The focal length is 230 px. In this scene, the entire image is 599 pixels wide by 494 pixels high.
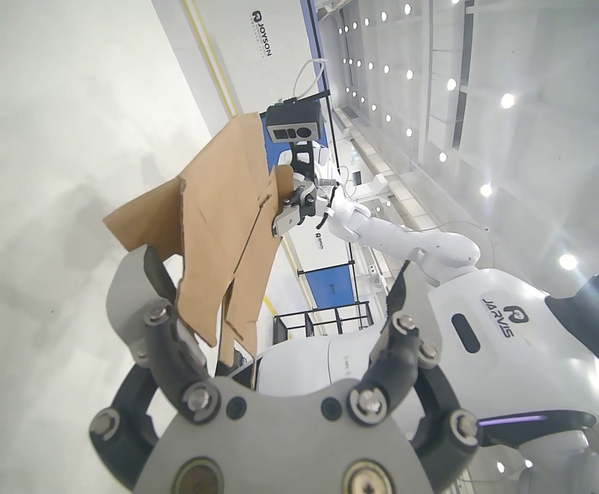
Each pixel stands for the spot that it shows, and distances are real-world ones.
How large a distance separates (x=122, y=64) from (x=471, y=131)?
521.4cm

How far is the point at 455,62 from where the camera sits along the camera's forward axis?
11.671 ft

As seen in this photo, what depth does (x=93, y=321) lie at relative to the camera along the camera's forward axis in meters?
0.218

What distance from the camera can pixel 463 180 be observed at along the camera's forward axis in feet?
13.814

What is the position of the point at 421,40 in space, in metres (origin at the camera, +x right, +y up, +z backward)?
(2.617, 4.064, -3.974)

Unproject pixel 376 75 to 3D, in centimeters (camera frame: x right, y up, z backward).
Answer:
(237.0, 462.2, -564.3)

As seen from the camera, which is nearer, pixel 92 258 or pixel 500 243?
pixel 92 258

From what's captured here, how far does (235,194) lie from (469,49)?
5453 millimetres

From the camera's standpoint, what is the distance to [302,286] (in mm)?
4680

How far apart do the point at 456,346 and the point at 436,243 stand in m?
0.270

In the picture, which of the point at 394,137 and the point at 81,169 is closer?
the point at 81,169

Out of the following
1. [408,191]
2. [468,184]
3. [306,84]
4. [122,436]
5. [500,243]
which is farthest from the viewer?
[408,191]

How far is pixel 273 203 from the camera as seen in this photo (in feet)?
0.842

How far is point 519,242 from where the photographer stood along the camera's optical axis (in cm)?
339.3

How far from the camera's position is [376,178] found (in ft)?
19.506

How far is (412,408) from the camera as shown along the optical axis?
1.223 feet

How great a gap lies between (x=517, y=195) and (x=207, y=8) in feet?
15.741

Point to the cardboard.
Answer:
[220,220]
